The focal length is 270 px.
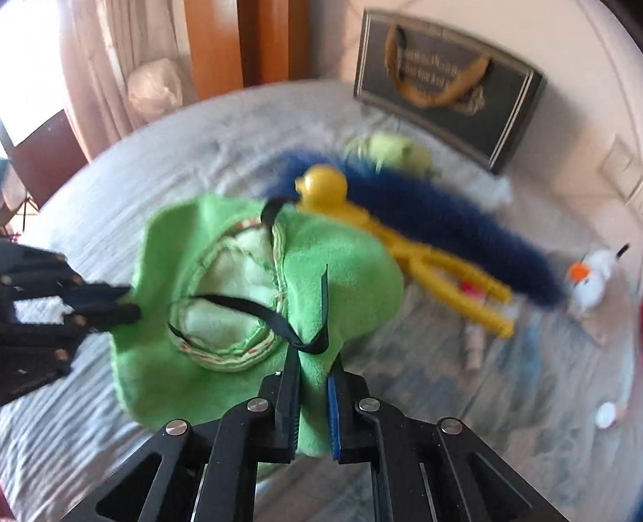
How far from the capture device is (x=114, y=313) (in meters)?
0.143

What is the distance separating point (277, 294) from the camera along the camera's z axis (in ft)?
0.520

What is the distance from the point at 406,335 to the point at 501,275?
0.112 meters

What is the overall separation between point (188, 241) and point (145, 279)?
0.151ft

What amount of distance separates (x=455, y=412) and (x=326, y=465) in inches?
3.64

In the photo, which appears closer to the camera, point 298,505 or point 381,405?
point 381,405

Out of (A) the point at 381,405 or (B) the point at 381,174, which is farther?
(B) the point at 381,174

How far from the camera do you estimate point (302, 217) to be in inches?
5.90

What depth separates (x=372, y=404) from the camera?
74 mm

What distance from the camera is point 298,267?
131 millimetres

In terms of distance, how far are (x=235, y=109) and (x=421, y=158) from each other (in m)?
0.331

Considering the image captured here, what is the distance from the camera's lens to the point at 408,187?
0.212m

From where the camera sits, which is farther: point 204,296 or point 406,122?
point 406,122

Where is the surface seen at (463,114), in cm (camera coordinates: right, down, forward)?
(19.1, -20.0, 28.3)

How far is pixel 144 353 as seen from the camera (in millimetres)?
143

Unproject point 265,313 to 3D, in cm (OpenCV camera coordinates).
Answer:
(-3.2, 3.0, 14.8)

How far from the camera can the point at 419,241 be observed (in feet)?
0.672
